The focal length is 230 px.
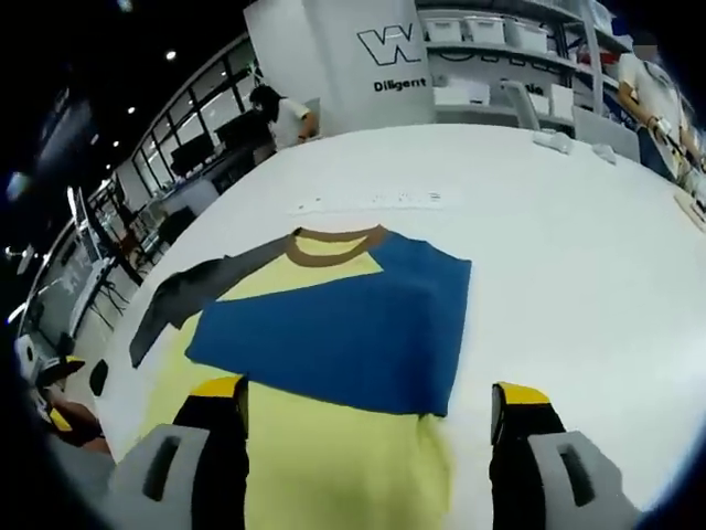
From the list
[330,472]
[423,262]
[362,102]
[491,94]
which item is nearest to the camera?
[330,472]

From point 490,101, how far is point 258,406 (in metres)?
2.613

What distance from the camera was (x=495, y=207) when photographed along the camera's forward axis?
11.07 inches

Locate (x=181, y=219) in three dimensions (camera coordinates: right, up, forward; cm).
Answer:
(-196.3, 61.0, 185.1)

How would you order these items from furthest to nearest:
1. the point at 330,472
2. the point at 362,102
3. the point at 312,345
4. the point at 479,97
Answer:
the point at 362,102, the point at 479,97, the point at 312,345, the point at 330,472

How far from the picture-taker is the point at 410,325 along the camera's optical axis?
0.185 meters

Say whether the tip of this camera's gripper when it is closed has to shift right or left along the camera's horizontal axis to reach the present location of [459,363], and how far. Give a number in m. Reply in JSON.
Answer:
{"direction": "right", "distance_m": 0.061}

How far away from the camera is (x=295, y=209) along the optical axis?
1.330 ft

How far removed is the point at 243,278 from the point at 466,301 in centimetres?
27.9

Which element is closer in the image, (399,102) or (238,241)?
(238,241)

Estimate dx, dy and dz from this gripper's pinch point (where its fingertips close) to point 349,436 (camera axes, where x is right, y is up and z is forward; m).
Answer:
(-0.023, -0.059, 0.010)

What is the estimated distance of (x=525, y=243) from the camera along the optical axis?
0.224 metres

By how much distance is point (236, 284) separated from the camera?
11.40 inches

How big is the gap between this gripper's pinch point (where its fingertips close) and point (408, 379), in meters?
0.038

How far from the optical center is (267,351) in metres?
0.200

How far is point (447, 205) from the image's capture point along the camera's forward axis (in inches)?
11.98

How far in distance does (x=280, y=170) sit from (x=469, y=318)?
0.694 metres

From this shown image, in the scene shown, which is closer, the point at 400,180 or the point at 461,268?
the point at 461,268

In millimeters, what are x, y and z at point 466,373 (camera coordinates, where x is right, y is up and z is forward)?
(76, -73, 153)

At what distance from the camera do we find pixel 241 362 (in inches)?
7.76

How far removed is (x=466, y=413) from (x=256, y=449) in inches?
6.58

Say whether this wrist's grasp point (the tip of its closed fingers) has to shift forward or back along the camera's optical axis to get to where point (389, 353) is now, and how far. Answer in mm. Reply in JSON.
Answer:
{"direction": "forward", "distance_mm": 46}

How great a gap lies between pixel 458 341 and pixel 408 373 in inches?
1.77

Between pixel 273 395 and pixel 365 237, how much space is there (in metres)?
0.205

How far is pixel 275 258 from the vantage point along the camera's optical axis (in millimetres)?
302

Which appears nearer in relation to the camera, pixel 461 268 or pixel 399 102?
pixel 461 268

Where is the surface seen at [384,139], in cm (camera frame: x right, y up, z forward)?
(5.7, 42.0, 62.6)
